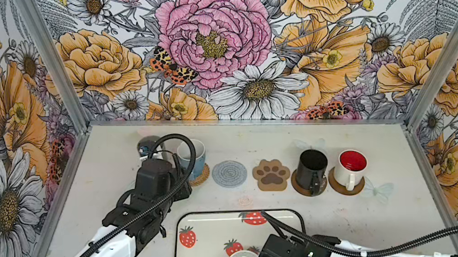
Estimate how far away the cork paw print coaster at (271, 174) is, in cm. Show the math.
Real span: about 12.0 cm
Edges: (252, 174), (290, 174)
Span in pixels = 290 - 252 = 38 px
Focal length: about 350 px
Depth = focal length * real span / span in pixels = 350 * 12.0 / 38 = 110.5 cm
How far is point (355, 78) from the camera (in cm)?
115.0
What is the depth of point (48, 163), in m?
1.060
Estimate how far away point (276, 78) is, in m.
1.145
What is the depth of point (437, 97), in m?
1.151
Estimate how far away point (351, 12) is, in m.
0.982
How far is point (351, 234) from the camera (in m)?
0.970
